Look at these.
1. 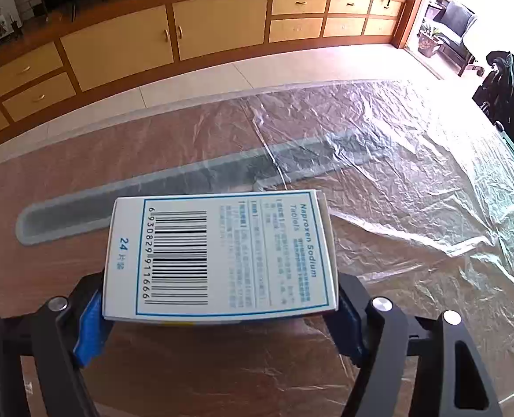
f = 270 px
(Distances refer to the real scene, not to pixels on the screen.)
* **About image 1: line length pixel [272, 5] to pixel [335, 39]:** 68 centimetres
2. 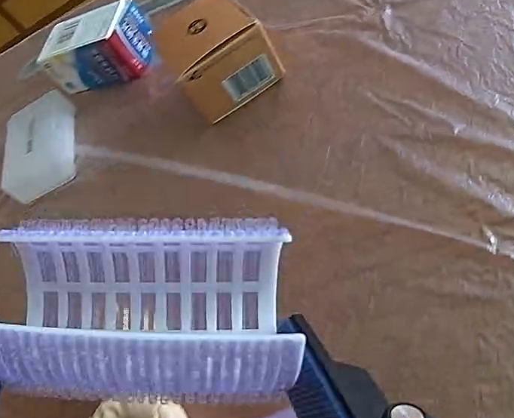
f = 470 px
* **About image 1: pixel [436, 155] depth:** 19 centimetres
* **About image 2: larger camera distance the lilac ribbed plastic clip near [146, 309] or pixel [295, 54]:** pixel [295, 54]
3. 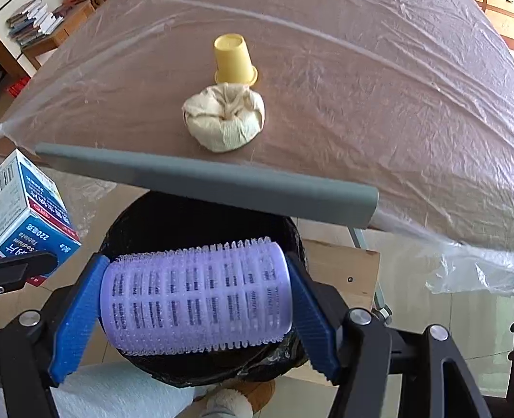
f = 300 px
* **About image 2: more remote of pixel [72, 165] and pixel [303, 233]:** pixel [72, 165]
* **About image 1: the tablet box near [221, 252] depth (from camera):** 8 centimetres
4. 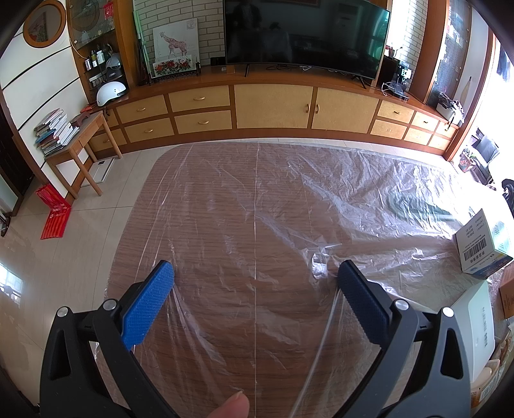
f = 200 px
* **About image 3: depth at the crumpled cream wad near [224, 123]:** 19 centimetres
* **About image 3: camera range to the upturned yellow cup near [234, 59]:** 21 centimetres
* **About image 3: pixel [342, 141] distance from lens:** 20 centimetres
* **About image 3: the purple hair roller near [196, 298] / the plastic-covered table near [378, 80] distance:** 22 centimetres
